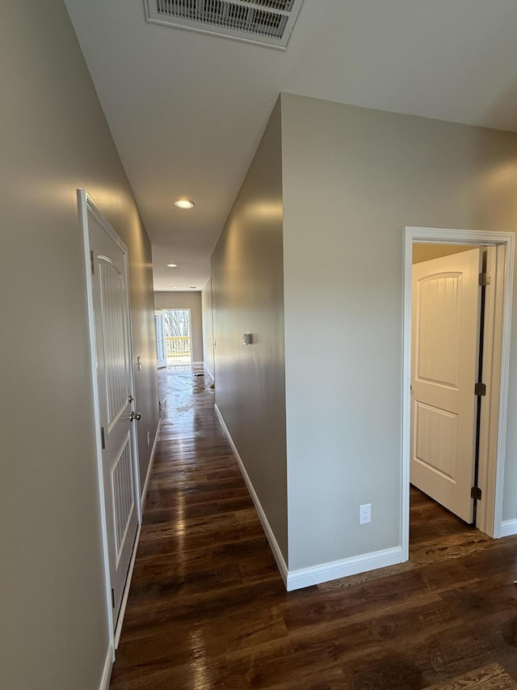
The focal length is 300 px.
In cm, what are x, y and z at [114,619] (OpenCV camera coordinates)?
(-72, 136, 147)

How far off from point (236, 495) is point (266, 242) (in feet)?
7.28

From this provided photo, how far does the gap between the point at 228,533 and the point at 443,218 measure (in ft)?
8.55

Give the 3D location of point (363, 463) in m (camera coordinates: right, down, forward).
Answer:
(0.64, 0.72, 1.79)

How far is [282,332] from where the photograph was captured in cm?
165

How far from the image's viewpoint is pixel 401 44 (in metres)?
1.30

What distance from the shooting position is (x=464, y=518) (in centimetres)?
225

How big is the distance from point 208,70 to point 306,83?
490 millimetres

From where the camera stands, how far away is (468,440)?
2193mm

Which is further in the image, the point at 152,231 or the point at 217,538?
the point at 152,231

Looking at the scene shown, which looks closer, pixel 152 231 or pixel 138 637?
pixel 138 637

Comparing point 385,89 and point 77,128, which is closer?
point 77,128

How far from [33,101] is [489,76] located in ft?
6.67

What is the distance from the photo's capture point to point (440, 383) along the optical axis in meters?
2.44

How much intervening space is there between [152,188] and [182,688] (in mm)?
3214

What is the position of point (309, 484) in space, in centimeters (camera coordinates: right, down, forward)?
(30, 80, 170)

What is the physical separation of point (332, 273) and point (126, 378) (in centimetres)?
154

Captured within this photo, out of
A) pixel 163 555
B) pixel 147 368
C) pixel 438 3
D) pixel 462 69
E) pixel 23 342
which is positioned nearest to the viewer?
pixel 23 342

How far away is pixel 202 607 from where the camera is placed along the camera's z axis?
1.63 m

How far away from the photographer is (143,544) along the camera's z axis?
2.12m

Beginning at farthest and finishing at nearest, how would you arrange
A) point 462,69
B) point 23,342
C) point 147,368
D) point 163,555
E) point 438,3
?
1. point 147,368
2. point 163,555
3. point 462,69
4. point 438,3
5. point 23,342

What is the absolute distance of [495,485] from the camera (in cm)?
207

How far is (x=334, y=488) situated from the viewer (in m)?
1.75
